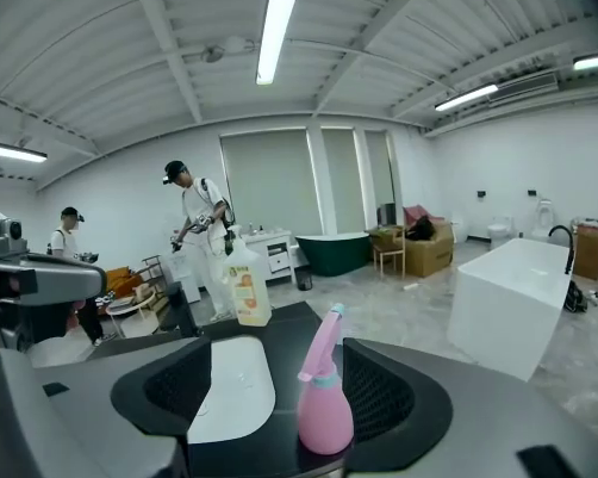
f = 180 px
Query: For this image, determine the depth of point x=384, y=273. Answer in a sentence.
Result: Seen from the camera, point x=384, y=273 lies at a depth of 8.2 feet.
Query: Okay, point x=332, y=174 versus point x=444, y=224: which one's closer to the camera? Answer in a sentence.
Result: From the camera's viewpoint, the closer of point x=332, y=174 and point x=444, y=224 is point x=444, y=224.
Query: Determine whether point x=249, y=306 is positioned farther from the camera than point x=319, y=289. Return a boolean.
Result: False
Query: What depth would a depth sensor at the camera report for point x=119, y=167? Answer in a sentence.
Result: From the viewpoint of this photo, point x=119, y=167 is 6.5 feet away.
Query: Please estimate how far point x=332, y=174 lies from point x=220, y=184. Answer in a sentence.
Result: The 3D distance between point x=332, y=174 and point x=220, y=184 comes to 6.4 feet.
Query: how far is it point x=119, y=167 to point x=249, y=306
Answer in a sentence.
Result: The real-world distance between point x=119, y=167 and point x=249, y=306 is approximately 11.1 feet.
